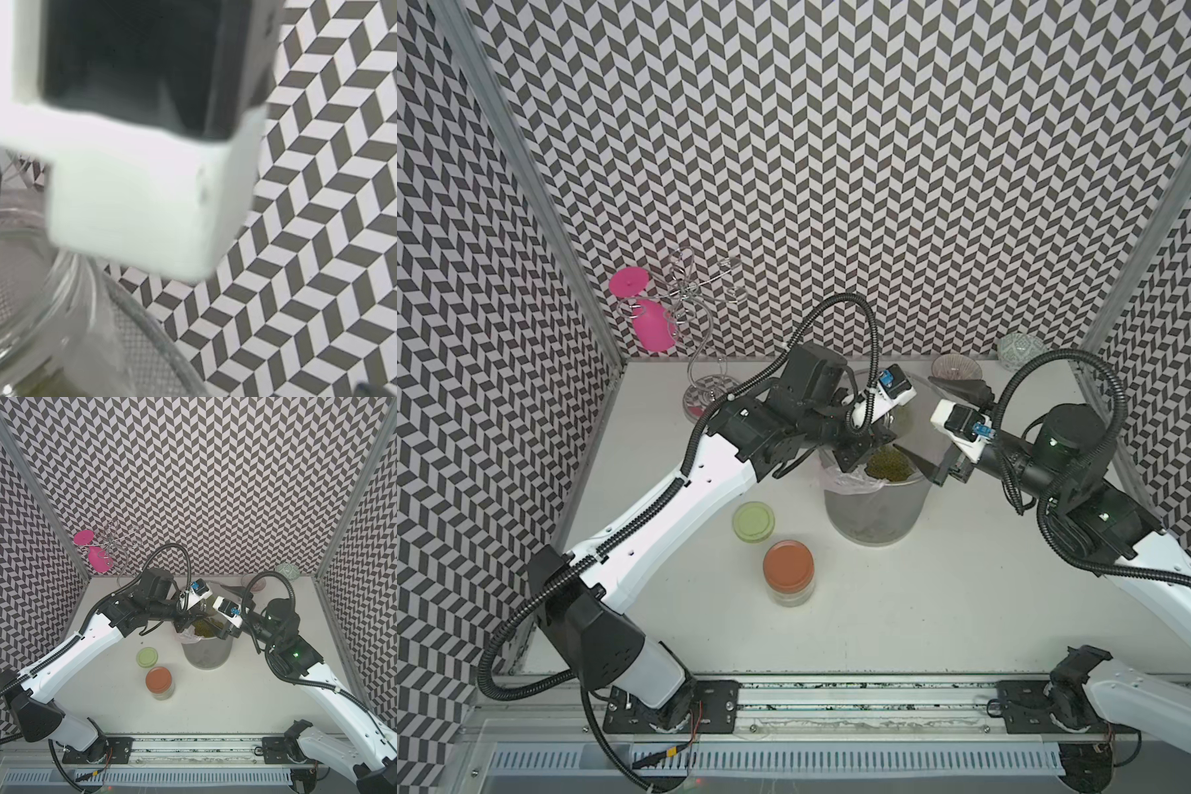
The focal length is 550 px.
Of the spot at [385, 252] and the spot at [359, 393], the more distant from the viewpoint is the spot at [385, 252].
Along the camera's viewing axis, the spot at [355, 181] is 56.9 centimetres out.
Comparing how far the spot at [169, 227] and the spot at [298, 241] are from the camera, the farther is the spot at [298, 241].
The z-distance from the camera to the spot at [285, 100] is 60.1 centimetres.
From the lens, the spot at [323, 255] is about 58.5 centimetres away.
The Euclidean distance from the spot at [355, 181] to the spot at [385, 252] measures 6.0 centimetres.
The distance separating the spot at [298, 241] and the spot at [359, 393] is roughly 49.7 centimetres.
